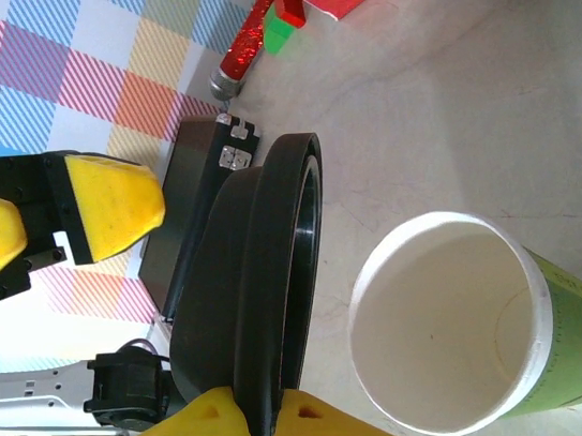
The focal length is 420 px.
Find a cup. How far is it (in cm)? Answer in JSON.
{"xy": [520, 327], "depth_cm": 23.3}
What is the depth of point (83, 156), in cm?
21.7
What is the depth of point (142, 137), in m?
0.730
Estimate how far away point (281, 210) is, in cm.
8.2
